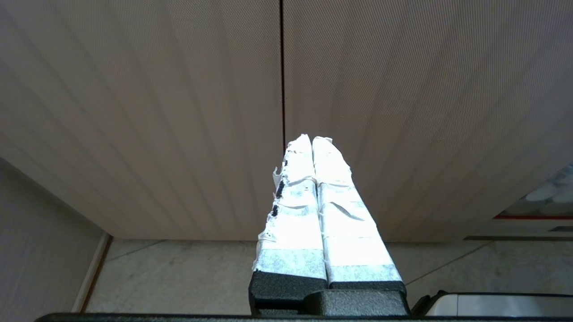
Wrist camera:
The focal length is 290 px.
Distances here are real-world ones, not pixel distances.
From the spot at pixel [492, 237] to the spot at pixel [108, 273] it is 0.990 meters.
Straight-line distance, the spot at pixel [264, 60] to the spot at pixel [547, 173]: 0.468 meters.
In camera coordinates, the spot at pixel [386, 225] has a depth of 0.619 meters.
